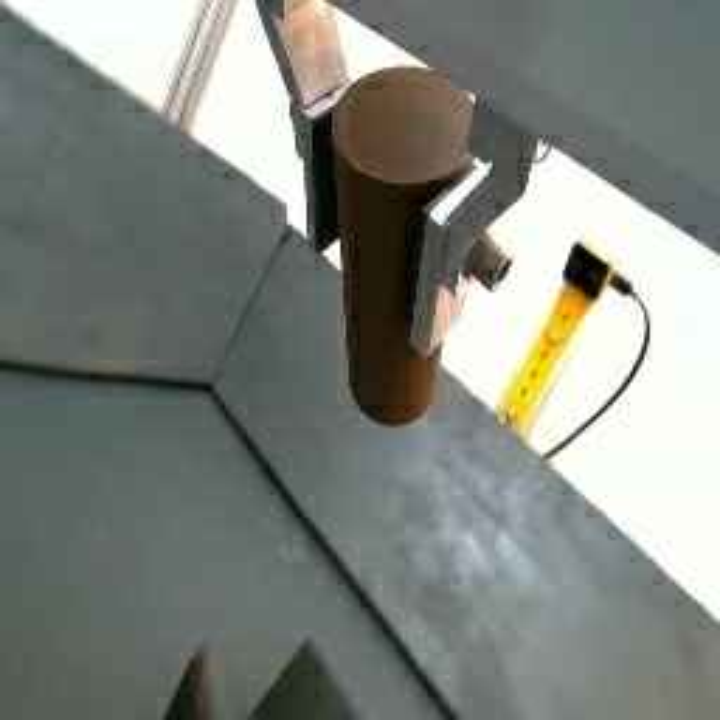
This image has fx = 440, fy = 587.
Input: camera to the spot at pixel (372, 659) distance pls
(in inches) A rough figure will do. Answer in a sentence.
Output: Relative to the camera, the spot at pixel (372, 659) sits at a depth of 13 inches.
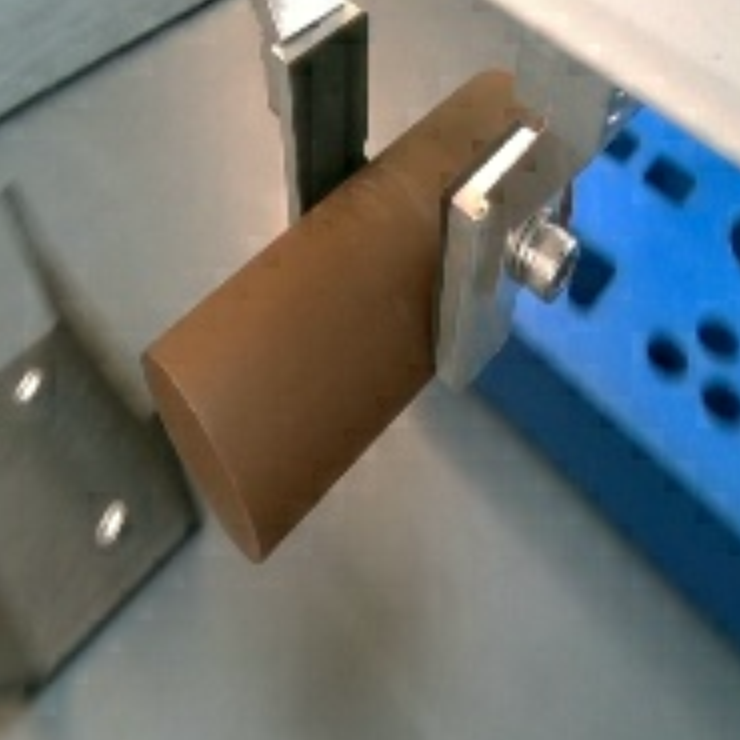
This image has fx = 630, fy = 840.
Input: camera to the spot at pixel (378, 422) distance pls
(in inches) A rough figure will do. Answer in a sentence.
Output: Relative to the camera, the spot at pixel (378, 422) sits at a depth of 5 inches.
